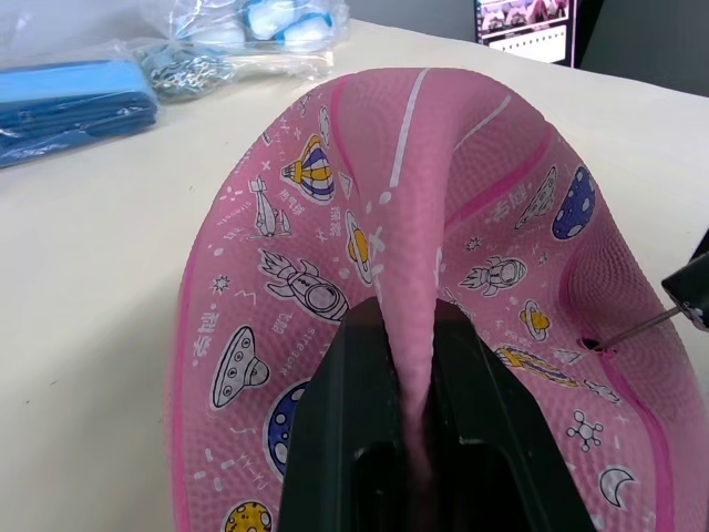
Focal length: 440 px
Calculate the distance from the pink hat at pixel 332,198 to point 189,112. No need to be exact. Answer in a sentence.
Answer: It's about 389 mm.
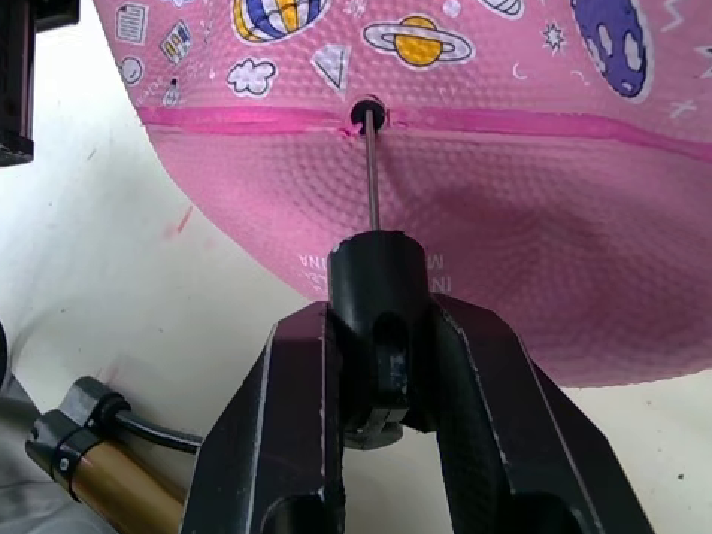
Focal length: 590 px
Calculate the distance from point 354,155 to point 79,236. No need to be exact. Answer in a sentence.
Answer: It's about 241 mm.
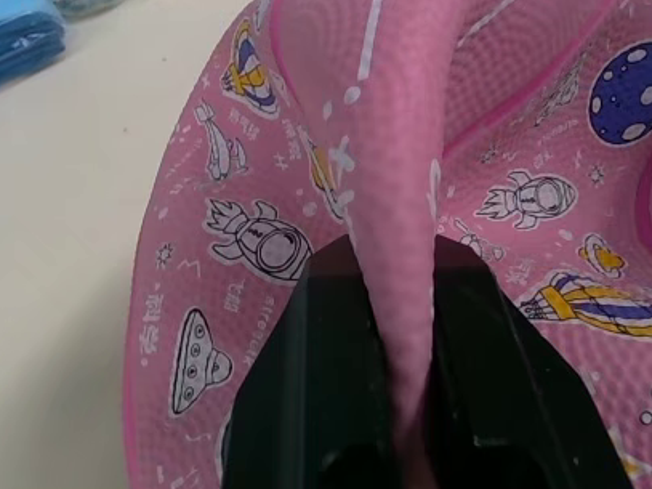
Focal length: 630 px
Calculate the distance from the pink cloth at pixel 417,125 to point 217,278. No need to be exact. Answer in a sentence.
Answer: It's about 61 mm.
